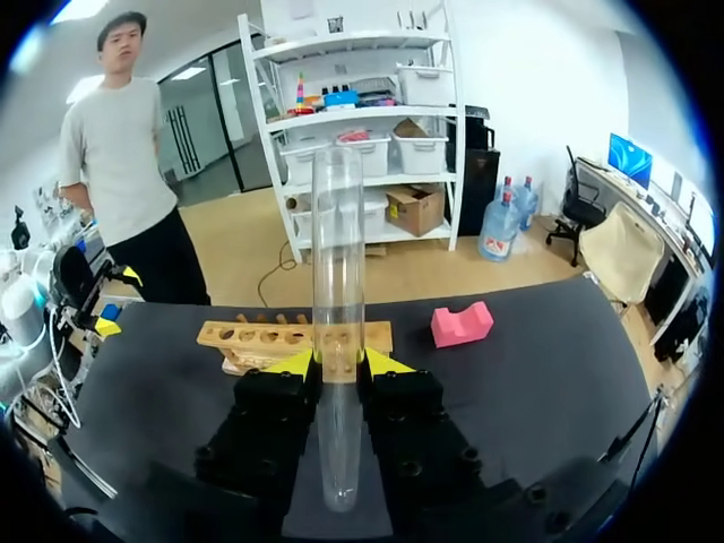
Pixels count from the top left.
(1) which one is more distant the spot at column 498, row 134 or the tube seen at column 337, row 260
Solution: It would be the spot at column 498, row 134.
(2) Report the depth value at the spot at column 477, row 220. Measure in feet. Round it.
Solution: Somewhere near 5 feet.
(3) What's the camera depth reading for the spot at column 226, row 103? Measure in feet. Round it.
Solution: I'd say 8 feet.
(4) If I'm looking through this camera, how far away is the spot at column 240, row 270? Measure in feet. Round it.
Solution: 6 feet.
(5) Farther one, the spot at column 295, row 236 or the spot at column 332, row 143?
Solution: The spot at column 295, row 236 is farther.
(6) Please report the distance between the lens and the spot at column 286, row 261. Measure in feet. Round it.
Solution: Approximately 6 feet.
(7) So how far is the spot at column 332, row 143 from the tube seen at column 337, row 260? Measure in feet. Round it.
Solution: I'd say 5 feet.
